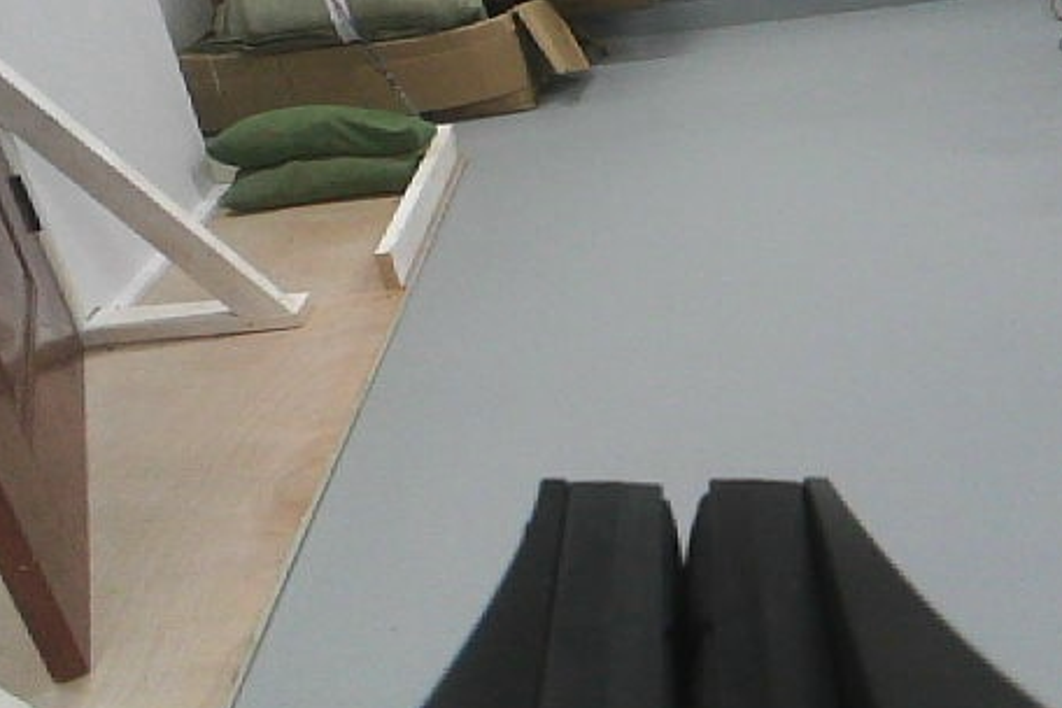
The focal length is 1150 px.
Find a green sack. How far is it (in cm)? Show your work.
Position in the image: (273, 138)
Endpoints: (205, 144), (426, 122)
Apparent size = √((426 − 205)² + (144 − 122)²) = 222 px
Real size ≈ 47.6 cm
Distance = focal length × real size / apparent size = 1150 × 47.6 / 222 = 246.6 cm
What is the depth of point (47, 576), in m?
1.305
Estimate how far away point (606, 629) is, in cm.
10.9
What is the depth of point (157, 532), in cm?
158.2
